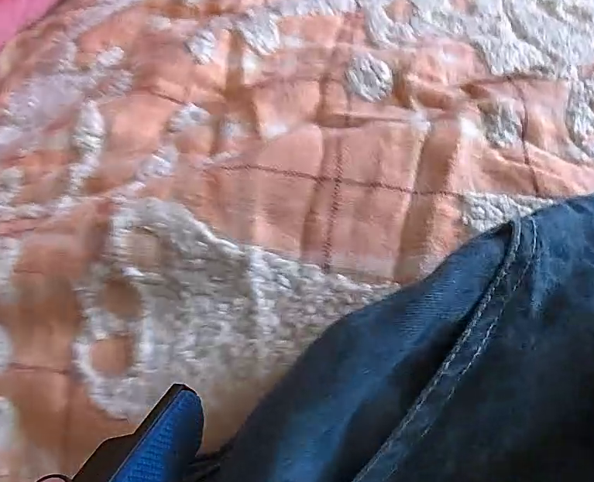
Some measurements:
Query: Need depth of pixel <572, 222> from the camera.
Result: Around 0.126 m.
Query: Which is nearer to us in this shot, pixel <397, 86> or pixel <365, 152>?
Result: Pixel <365, 152>.
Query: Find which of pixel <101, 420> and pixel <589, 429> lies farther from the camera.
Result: Pixel <101, 420>.
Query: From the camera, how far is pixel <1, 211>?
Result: Around 0.170 m.
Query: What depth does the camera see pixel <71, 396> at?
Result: Around 0.136 m.
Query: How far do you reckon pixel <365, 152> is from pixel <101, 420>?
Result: Around 0.129 m.
